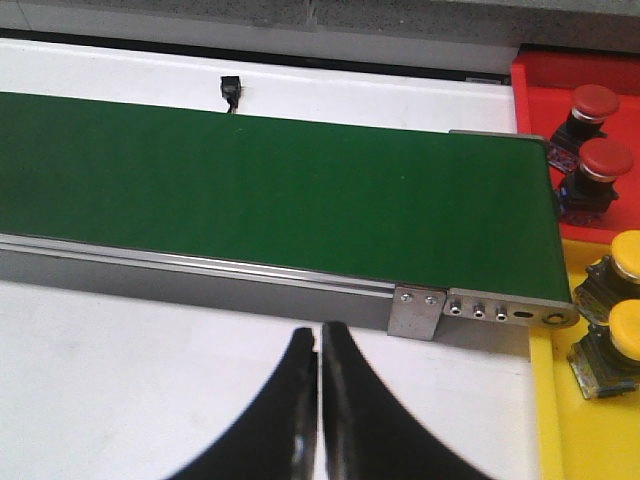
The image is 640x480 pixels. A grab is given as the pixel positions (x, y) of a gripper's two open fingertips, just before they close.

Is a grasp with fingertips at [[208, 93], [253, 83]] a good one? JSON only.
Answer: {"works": true}

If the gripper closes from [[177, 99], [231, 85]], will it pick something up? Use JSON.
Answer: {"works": false, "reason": "finger_hits_object"}

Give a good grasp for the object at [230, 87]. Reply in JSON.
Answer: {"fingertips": [[212, 94], [250, 92]]}

